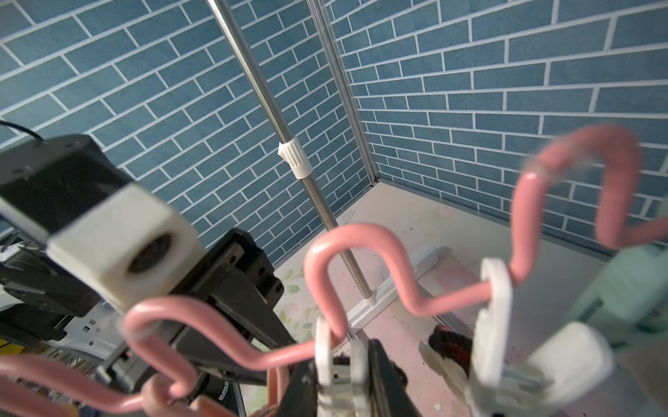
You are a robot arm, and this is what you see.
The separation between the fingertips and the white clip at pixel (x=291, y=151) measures 273 mm.
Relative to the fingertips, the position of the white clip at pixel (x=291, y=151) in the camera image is higher.
